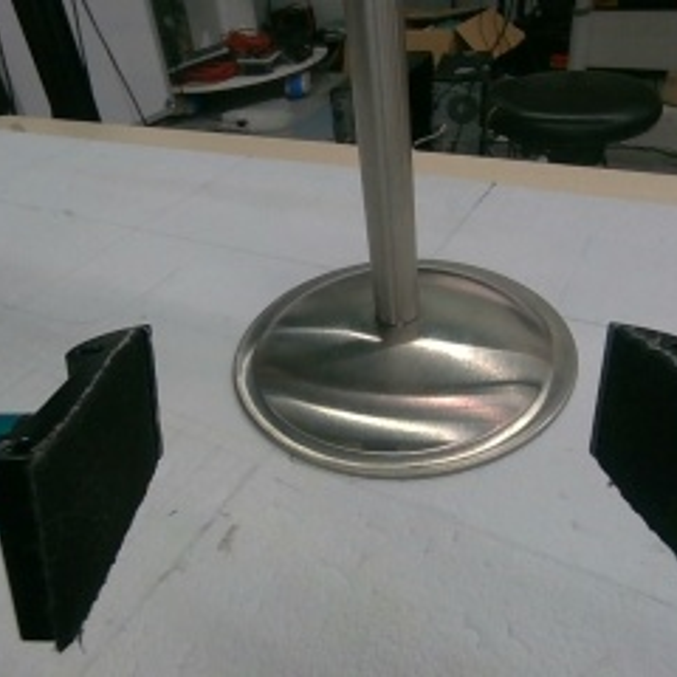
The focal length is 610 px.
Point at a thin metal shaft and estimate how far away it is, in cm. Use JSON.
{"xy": [390, 204], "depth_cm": 23.0}
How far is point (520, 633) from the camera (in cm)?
16.6
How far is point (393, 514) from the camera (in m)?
0.20
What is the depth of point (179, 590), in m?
0.19
